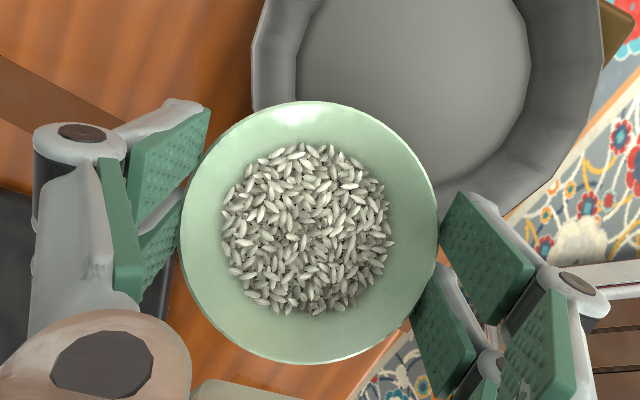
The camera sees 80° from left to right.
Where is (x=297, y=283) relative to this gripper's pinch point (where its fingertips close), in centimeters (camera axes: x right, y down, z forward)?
(-0.7, 2.3, 1.6)

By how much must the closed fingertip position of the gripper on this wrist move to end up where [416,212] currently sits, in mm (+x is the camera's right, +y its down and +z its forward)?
(36, -5, 11)

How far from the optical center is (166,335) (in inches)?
1.60

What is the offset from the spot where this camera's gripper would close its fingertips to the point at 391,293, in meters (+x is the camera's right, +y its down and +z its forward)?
(0.028, 0.025, 0.012)

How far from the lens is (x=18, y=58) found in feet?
0.71

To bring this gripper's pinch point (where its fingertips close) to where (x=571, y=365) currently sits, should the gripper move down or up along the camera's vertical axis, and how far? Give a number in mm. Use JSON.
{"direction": "down", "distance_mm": 18}

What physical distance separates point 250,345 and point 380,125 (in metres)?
0.09

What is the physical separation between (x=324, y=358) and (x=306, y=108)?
85 mm

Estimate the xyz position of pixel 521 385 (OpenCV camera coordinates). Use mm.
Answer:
(36, 33, 68)

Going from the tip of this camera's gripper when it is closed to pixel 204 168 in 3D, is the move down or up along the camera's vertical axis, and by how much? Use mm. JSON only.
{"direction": "up", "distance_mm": 20}

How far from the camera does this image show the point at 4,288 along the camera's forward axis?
257mm

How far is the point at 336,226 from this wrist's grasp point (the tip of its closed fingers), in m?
0.02

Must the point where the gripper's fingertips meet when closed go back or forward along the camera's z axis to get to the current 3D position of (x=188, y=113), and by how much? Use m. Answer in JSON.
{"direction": "back", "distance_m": 0.020}

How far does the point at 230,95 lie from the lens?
0.681 ft

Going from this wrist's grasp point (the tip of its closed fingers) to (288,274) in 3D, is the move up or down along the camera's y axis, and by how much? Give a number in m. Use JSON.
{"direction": "down", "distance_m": 0.019}

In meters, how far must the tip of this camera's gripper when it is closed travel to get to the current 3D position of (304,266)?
0.02

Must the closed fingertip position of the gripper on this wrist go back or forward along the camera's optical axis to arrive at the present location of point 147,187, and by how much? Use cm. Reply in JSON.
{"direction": "back", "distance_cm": 4.2}

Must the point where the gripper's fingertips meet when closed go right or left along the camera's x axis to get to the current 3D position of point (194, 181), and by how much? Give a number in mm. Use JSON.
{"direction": "left", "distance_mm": 40}

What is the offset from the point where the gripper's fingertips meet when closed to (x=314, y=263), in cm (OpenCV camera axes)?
(-0.1, 1.5, 1.3)

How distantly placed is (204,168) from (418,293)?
0.09 meters
